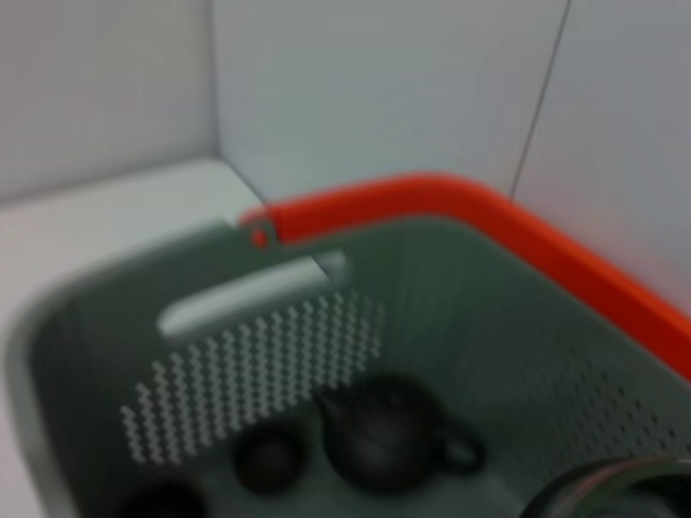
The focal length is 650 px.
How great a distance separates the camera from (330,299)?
394mm

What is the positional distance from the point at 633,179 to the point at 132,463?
0.308 metres

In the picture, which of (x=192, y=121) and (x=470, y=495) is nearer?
(x=470, y=495)

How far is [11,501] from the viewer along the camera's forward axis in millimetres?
406

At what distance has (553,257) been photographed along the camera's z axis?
34.3cm

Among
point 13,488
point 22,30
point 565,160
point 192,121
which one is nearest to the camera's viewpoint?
point 565,160

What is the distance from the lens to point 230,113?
0.703 metres

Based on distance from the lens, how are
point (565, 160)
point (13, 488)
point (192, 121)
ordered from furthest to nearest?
point (192, 121) → point (13, 488) → point (565, 160)

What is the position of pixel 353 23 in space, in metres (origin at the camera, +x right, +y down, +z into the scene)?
(0.001, -0.169, 0.465)

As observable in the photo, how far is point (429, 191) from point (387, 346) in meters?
0.121

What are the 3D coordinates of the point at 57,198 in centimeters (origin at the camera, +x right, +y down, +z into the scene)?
(-29.6, -6.5, 66.4)

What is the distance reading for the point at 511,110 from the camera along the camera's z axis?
0.363m

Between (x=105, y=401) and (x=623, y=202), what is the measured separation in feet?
0.902

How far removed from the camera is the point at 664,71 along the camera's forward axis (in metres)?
0.282

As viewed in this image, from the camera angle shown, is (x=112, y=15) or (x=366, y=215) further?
(x=112, y=15)

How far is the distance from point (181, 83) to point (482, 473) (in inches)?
18.65

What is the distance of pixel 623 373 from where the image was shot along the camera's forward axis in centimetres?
32.6

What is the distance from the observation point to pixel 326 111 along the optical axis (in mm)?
537

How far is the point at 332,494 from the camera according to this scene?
41.9 centimetres

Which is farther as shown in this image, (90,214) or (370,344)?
(90,214)

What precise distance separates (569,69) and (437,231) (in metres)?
0.114

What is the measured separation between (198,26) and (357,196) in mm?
375

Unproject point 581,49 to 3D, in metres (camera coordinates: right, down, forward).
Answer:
(0.109, -0.102, 0.313)
